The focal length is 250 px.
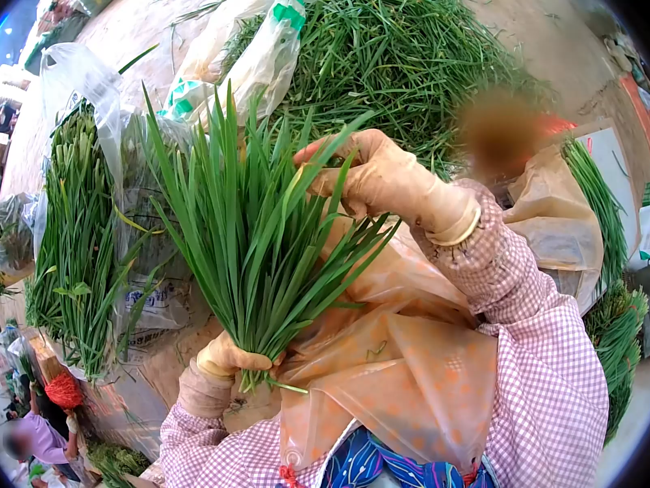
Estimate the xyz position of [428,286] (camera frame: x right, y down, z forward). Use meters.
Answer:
(0.163, 0.066, 0.364)

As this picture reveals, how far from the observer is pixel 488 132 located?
589mm

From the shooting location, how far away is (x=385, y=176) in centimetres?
18.6

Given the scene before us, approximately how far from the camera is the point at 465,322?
0.291 m

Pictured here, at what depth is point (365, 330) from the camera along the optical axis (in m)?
0.277

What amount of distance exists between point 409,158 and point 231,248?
18.0cm

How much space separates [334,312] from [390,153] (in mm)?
204

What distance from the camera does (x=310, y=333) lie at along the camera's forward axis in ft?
0.975

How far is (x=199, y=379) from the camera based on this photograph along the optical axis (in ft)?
0.930

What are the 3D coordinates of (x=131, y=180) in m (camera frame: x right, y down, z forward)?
(-0.271, -0.092, 0.266)

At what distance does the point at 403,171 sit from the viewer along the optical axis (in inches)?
7.25

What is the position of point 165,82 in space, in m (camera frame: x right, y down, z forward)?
(-0.652, -0.678, 0.711)

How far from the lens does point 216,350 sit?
0.294m

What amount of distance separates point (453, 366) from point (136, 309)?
0.432 m

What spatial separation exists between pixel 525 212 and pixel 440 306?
233mm

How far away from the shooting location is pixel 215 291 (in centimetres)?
23.5
